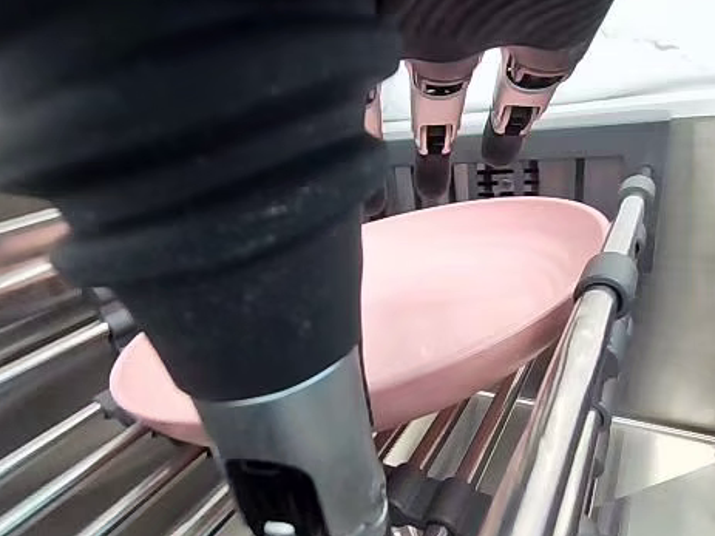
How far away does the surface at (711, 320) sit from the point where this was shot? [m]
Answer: 0.265 m
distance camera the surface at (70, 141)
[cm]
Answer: 4.6 cm
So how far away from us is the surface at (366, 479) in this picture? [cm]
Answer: 7.2 cm
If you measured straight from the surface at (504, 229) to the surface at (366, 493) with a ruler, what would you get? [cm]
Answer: 18.1 cm
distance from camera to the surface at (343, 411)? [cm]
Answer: 6.6 cm
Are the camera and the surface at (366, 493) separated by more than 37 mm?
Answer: yes
